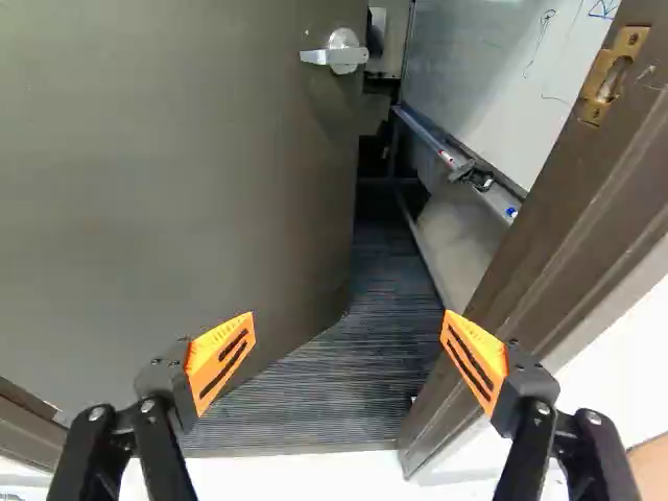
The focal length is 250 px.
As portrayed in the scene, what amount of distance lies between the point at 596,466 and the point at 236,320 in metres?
0.18

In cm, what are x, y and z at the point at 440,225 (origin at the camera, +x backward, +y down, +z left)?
(-149.7, -20.9, -58.9)

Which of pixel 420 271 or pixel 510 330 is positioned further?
pixel 420 271

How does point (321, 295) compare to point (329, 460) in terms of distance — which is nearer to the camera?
point (329, 460)

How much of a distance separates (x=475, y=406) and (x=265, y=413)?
760 mm

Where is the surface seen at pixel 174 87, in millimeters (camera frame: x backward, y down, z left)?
(-404, -285, 275)

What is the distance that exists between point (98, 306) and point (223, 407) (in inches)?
23.76

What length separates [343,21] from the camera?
20.64 inches

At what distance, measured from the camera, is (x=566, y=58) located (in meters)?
0.55

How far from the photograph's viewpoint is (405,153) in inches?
89.91

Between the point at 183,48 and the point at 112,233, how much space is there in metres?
0.34

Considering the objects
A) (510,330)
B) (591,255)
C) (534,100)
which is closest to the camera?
(591,255)

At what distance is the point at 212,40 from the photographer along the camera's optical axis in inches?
15.92

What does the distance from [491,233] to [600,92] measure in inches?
37.65

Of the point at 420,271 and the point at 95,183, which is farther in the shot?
the point at 420,271

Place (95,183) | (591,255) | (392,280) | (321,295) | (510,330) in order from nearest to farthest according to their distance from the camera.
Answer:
(591,255) < (510,330) < (95,183) < (321,295) < (392,280)

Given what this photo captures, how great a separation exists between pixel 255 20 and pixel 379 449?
1.14 metres

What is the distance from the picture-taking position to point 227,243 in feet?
2.01

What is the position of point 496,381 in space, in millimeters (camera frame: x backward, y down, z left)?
(-120, 58, -74)

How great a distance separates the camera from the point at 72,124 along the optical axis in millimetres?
348

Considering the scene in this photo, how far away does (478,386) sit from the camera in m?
0.14

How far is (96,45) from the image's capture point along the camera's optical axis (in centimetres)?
32.4

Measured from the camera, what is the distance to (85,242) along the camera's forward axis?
0.43 m
